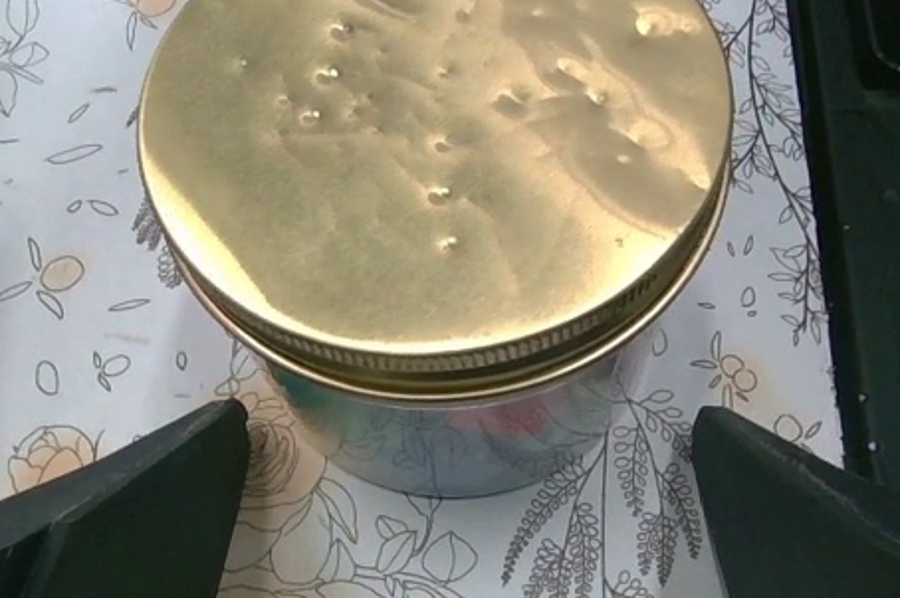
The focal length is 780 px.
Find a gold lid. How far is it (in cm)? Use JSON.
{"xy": [435, 125], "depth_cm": 10.3}
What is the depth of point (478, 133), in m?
0.102
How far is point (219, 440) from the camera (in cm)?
13.2
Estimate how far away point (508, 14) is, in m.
0.110
